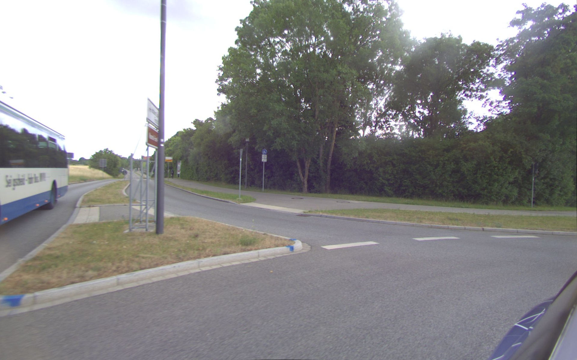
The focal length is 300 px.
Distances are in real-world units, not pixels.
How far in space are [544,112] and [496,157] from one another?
5942 millimetres

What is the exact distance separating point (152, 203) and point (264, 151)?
1173 cm

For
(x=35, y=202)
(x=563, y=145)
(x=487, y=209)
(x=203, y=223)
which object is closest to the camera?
(x=203, y=223)

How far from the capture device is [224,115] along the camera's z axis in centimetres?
1941

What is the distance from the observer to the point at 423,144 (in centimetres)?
1924

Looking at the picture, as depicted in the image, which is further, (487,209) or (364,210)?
(487,209)

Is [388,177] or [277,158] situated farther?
[277,158]

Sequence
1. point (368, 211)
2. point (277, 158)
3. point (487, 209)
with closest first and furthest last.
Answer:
point (368, 211) < point (487, 209) < point (277, 158)

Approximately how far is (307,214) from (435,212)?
579cm

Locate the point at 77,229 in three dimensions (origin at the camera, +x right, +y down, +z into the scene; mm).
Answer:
(-4599, 1134, 6624)

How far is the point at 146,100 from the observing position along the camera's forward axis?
21.1ft

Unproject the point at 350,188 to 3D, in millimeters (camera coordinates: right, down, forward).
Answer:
(5227, 947, 23709)

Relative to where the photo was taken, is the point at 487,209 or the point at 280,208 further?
the point at 487,209

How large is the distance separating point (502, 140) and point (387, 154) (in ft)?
23.4

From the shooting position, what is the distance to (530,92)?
18.0 meters

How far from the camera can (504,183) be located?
17.7 metres

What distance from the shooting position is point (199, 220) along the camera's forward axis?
8112 mm

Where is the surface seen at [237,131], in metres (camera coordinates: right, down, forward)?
(-3.73, -3.42, 23.50)

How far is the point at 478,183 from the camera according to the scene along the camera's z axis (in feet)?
58.6

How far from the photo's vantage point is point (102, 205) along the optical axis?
11.5 meters

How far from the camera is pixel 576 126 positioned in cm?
1680

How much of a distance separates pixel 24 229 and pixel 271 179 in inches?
788

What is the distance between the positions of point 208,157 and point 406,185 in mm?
22741
